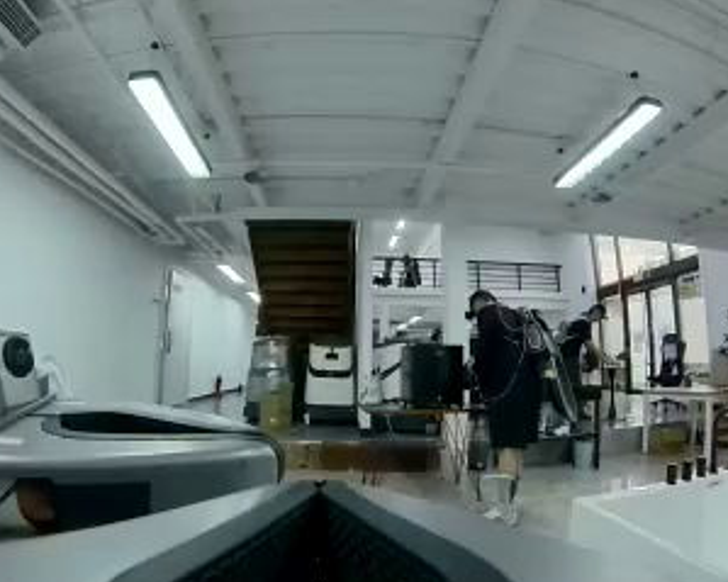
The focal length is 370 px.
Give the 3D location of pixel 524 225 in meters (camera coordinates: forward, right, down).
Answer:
(3.926, 1.779, -0.737)

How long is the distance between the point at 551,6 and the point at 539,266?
14.147 ft

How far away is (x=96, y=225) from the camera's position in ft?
9.72

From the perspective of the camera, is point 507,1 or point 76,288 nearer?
point 507,1

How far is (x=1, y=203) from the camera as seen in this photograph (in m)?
1.83

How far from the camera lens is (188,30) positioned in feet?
4.97

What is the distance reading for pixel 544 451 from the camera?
330.4cm

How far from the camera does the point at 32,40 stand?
1.27 meters

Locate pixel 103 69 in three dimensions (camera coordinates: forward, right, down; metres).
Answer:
(1.777, -1.570, -1.410)

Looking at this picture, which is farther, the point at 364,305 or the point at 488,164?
the point at 364,305

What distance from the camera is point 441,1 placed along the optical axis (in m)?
1.60

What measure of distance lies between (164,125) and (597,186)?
12.378 ft

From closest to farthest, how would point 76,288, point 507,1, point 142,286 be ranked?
point 507,1, point 76,288, point 142,286

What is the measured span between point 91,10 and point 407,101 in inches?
77.79

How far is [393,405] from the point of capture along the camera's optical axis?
9.187 ft

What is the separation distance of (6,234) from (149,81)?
5.199 ft

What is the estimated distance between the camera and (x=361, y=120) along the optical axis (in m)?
2.62

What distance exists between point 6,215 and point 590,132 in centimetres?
433.9

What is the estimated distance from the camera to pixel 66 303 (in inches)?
101.17

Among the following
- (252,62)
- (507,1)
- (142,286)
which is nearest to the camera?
(507,1)

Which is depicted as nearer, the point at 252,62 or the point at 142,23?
the point at 142,23

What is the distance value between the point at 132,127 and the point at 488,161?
2952 mm

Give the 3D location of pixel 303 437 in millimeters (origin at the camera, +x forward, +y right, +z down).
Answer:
(3326, -575, 1407)
